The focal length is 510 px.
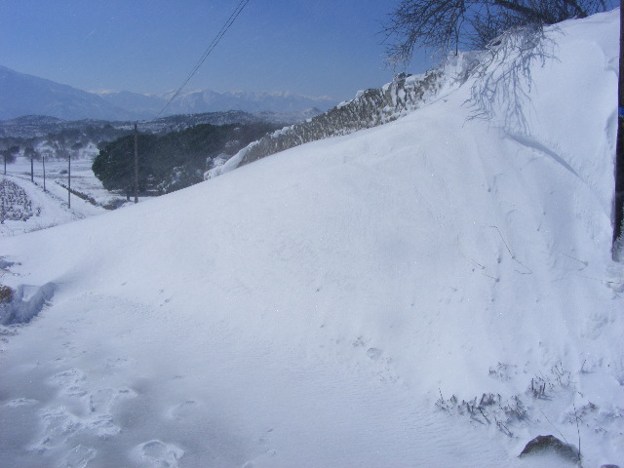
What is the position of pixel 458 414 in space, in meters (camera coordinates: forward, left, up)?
(4.41, -1.28, -1.58)

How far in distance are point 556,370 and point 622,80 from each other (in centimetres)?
321

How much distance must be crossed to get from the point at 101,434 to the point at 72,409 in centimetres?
54

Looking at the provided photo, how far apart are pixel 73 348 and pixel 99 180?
4756cm

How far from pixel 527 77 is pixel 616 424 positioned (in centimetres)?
511

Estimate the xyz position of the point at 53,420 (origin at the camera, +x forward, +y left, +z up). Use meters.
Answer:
(4.20, 2.15, -1.55)

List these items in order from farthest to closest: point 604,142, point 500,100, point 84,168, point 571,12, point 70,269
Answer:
point 84,168 → point 571,12 → point 70,269 → point 500,100 → point 604,142

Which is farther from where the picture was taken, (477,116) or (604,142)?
(477,116)

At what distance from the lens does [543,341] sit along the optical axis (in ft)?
15.7

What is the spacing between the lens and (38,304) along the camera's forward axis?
761 centimetres

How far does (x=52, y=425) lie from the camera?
13.5ft

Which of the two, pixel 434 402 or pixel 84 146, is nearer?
pixel 434 402

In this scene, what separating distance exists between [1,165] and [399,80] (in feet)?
243

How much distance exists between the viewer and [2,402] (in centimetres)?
458

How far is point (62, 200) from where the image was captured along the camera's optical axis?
43406mm

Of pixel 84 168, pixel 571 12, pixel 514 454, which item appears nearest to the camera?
pixel 514 454

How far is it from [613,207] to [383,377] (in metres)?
3.14

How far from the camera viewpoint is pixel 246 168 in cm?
1309

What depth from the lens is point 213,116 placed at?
52.5m

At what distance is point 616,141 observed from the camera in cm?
557

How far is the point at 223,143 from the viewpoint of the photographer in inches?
1342

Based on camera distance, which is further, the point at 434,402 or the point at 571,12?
the point at 571,12

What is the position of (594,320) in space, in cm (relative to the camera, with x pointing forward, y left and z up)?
(479, -267, -82)
